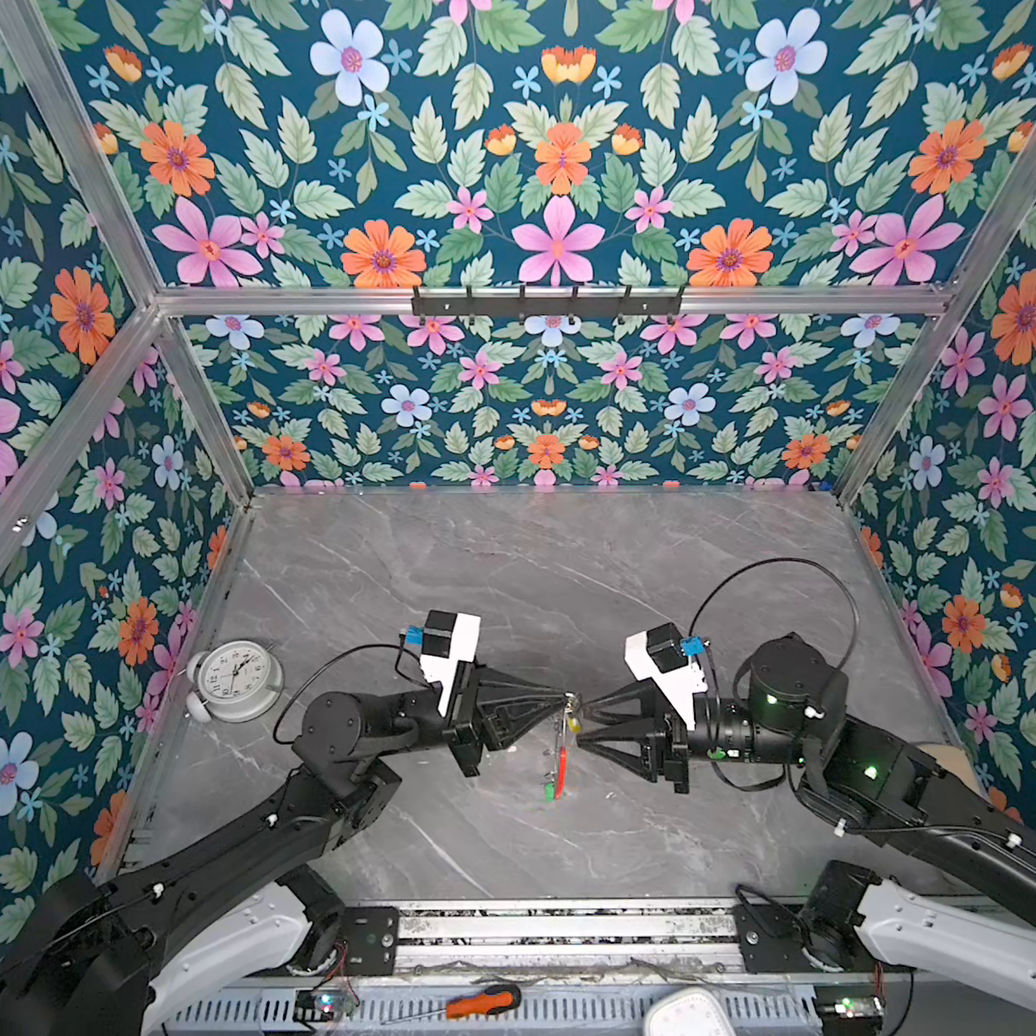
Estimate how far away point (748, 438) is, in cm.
118.5
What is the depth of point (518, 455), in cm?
121.2
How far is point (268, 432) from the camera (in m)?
1.16
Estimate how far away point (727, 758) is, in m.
0.56
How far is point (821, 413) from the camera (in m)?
1.14
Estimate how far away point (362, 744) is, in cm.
52.2
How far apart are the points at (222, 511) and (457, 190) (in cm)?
74.0
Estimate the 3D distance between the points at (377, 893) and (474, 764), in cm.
36.0
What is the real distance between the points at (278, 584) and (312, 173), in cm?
63.0
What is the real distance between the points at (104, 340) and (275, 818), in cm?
71.2
